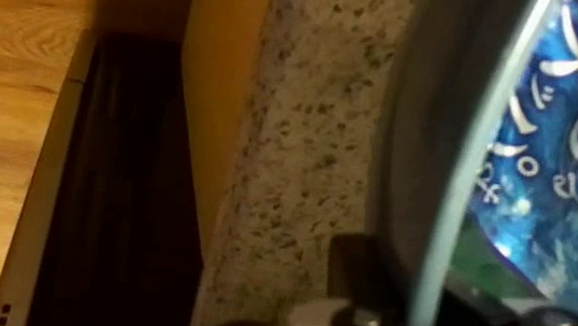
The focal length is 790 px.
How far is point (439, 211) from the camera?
0.128 m

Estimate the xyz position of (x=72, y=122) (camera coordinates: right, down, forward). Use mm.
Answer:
(-211, -39, 761)

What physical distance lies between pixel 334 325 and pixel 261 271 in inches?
7.31

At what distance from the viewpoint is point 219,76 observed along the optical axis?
2.114ft

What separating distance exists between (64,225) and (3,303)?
113 millimetres

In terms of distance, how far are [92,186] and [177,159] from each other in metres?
0.115

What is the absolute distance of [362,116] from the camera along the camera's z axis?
29.0 cm

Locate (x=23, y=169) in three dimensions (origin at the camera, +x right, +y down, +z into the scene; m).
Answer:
(-0.410, 0.010, 1.195)

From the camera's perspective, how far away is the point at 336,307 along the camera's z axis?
132 millimetres

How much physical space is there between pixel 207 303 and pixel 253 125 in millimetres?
78

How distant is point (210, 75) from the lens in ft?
2.340

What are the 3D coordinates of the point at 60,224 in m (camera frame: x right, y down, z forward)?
(-0.166, 0.045, 0.563)

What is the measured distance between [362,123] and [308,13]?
0.045m

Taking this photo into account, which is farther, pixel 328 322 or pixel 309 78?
pixel 309 78

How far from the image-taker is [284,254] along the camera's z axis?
30.6 centimetres

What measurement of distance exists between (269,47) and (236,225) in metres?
0.068

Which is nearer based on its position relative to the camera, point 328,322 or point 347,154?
point 328,322

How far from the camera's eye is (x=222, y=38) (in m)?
0.668

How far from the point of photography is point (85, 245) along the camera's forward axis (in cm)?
54.1

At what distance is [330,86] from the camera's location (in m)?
0.284
